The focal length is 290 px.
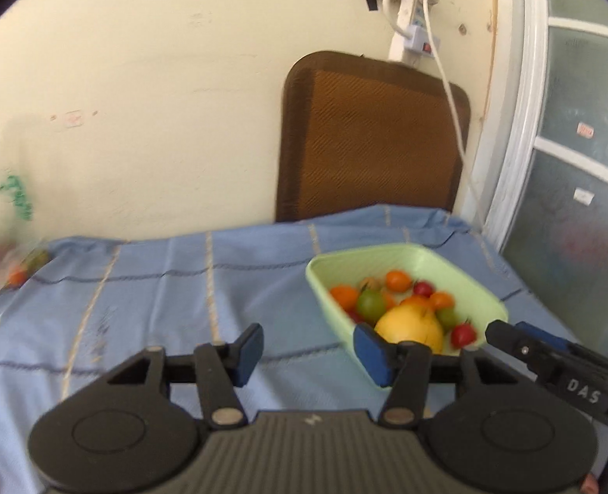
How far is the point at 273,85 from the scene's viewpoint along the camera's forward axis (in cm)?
37.0

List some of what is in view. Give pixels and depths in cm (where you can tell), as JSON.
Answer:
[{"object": "blue checked cloth", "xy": [169, 297], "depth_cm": 30.9}, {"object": "glass door", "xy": [570, 169]}, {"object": "brown woven mat", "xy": [368, 142], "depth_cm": 44.1}, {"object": "light green tray", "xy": [383, 255], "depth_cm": 34.8}]

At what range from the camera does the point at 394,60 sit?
372 mm

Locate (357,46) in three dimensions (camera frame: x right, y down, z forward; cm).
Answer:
(8.1, -31.5, 36.8)

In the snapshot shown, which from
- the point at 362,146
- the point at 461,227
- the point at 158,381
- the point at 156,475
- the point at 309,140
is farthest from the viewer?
the point at 461,227

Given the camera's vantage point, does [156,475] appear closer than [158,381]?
Yes

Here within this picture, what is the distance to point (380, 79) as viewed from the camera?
38.0 cm

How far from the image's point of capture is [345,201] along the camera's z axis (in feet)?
1.58

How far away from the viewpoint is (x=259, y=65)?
35.0cm

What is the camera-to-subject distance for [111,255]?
37.9cm

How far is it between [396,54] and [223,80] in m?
0.27

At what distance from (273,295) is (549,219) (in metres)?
0.52

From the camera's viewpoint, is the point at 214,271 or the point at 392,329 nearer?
the point at 392,329

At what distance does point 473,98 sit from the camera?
46.9 centimetres

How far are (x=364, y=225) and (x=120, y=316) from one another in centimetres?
37.2

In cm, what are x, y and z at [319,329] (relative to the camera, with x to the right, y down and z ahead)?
(1.6, 8.3, 28.5)

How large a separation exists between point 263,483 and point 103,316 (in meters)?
0.32

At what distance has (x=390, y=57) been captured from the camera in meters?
0.38
